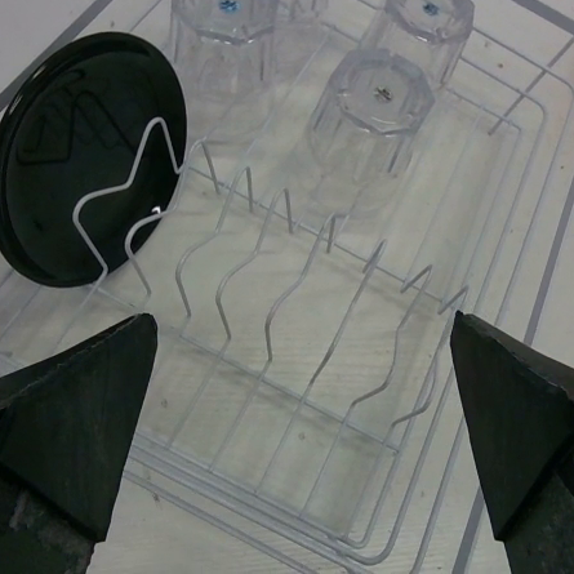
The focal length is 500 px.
The axial distance from the jaws to the black plate located at (70, 129) is 5.9 inches.
The lateral shift required before the jaws line up with the black plate located at (70, 129) is 4.9 inches left.
